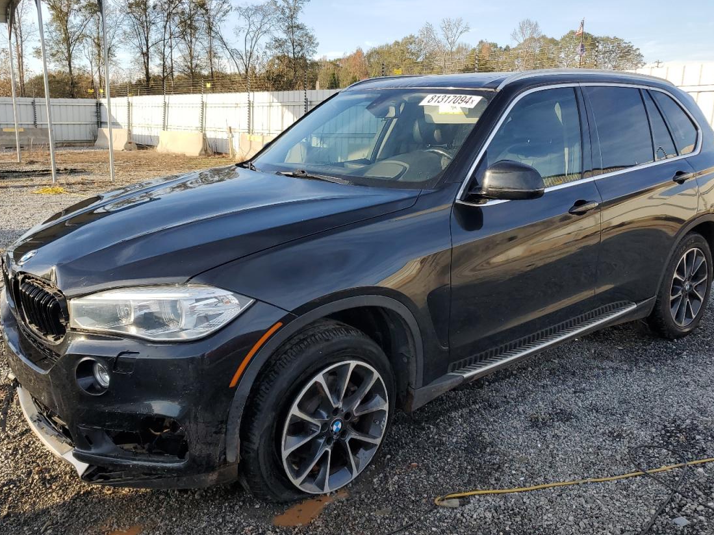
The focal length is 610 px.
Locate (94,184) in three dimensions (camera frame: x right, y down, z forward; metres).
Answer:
(-6.34, -2.01, 14.83)

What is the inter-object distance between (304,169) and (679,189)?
8.64 ft

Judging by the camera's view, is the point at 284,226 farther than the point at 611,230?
No

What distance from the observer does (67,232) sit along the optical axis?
2.81 metres

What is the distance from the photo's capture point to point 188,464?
2293mm

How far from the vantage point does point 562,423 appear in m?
3.47

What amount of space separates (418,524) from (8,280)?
7.21 ft

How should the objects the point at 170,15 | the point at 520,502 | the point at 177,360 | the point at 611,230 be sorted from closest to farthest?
1. the point at 177,360
2. the point at 520,502
3. the point at 611,230
4. the point at 170,15

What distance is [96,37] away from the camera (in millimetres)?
42465

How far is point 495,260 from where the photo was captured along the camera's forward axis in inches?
123

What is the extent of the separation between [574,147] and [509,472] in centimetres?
192

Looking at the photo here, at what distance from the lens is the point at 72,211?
3.33 metres

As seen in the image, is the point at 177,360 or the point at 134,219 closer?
the point at 177,360

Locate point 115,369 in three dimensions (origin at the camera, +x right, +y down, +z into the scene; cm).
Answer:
(-88, 37, 223)

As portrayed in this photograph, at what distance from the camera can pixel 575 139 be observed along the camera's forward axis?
144 inches

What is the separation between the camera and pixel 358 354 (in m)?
2.66

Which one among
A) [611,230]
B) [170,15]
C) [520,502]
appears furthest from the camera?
[170,15]

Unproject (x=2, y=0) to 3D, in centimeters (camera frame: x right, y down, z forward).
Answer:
(-952, -719, 1658)

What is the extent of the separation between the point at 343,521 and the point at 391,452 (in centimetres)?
59

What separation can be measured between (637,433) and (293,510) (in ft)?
6.38

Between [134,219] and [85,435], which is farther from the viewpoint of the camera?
[134,219]

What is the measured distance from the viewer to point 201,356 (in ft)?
7.27

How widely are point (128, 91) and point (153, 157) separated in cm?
1068
